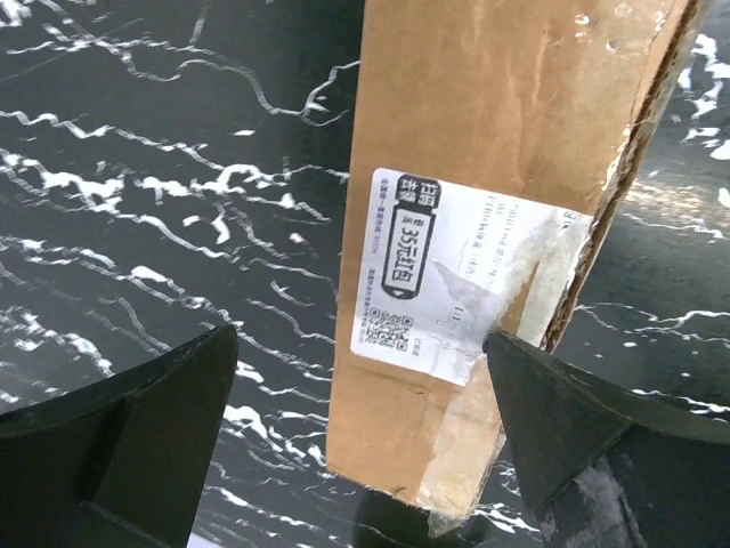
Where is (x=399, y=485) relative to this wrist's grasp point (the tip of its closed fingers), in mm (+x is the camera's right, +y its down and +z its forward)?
(17, 77, 56)

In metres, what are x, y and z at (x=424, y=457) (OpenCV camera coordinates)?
(0.025, 0.076, 0.189)

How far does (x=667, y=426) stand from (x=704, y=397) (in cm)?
19.2

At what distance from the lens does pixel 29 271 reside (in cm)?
33.7

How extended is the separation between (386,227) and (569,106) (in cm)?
6.0

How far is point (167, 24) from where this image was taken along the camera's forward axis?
205mm

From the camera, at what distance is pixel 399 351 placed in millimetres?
164

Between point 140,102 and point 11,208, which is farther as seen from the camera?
point 11,208

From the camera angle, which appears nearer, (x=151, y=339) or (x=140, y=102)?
(x=140, y=102)

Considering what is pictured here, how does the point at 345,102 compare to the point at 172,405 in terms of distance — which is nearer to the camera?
the point at 172,405

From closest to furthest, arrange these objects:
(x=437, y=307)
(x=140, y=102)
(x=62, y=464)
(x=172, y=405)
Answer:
1. (x=62, y=464)
2. (x=172, y=405)
3. (x=437, y=307)
4. (x=140, y=102)

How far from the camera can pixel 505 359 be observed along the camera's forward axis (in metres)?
0.129

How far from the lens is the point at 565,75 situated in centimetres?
10.4

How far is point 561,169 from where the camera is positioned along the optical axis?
115 millimetres

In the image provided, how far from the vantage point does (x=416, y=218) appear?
135 mm

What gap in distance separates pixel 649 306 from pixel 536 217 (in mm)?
117

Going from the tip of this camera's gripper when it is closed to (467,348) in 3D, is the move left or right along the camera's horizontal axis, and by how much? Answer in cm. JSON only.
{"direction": "right", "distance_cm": 3.7}

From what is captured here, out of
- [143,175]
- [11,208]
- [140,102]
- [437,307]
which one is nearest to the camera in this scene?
[437,307]

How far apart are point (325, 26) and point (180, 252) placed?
0.162 m

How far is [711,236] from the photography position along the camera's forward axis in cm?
17.9

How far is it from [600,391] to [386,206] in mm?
76

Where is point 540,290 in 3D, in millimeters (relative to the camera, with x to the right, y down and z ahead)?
(53, 4, 135)

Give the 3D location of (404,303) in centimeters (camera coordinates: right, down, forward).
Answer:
(1.3, 0.8, 15.2)

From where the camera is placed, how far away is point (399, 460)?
196 millimetres

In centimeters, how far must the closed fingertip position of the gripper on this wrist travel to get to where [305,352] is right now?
14.5

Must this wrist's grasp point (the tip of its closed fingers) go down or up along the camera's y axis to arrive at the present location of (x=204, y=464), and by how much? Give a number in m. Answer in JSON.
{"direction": "down", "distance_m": 0.032}

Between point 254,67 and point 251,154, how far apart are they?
0.042 meters
